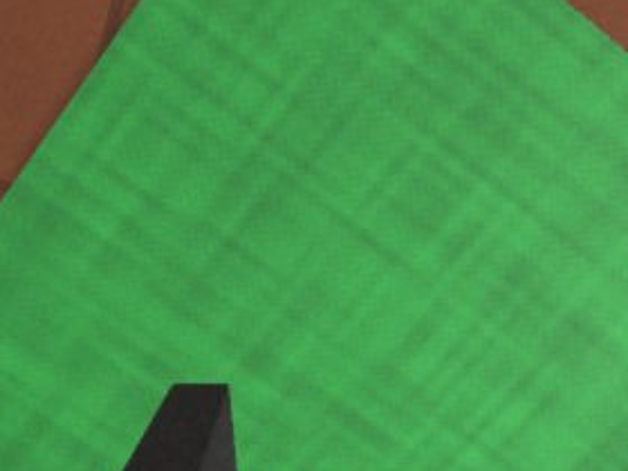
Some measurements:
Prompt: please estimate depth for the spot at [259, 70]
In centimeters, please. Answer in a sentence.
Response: The distance between the lens and the spot at [259, 70] is 21.1 centimeters.

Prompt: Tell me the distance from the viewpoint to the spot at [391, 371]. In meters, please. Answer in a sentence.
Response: From the viewpoint of this photo, the spot at [391, 371] is 0.232 meters away.

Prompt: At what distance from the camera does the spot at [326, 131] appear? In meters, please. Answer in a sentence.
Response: The estimated depth of the spot at [326, 131] from the camera is 0.214 meters.

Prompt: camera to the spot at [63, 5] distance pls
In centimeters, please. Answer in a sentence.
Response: The spot at [63, 5] sits 21.2 centimeters from the camera.

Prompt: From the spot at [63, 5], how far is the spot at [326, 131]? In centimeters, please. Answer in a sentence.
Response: The estimated distance from the spot at [326, 131] to the spot at [63, 5] is 5.2 centimeters.

